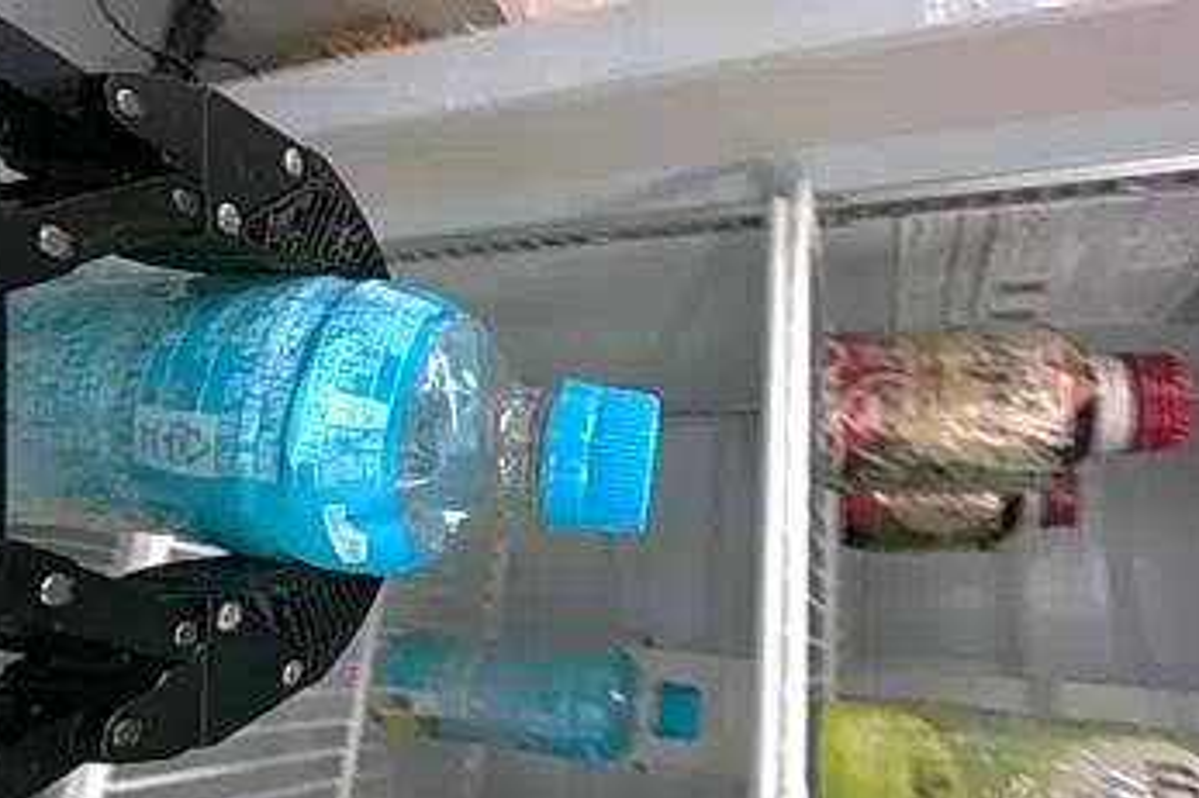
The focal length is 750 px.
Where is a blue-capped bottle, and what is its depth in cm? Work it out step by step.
Pixel: (288, 419)
Opposite edges: (313, 560), (344, 282)
Apparent span = √((344 − 313)² + (560 − 282)²) = 280 px
Physical span ≈ 5.4 cm
Depth = focal length × physical span ÷ apparent span = 750 × 5.4 ÷ 280 = 14.5 cm
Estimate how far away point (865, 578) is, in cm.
56.8
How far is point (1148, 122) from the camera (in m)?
0.263
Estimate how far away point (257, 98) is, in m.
0.328
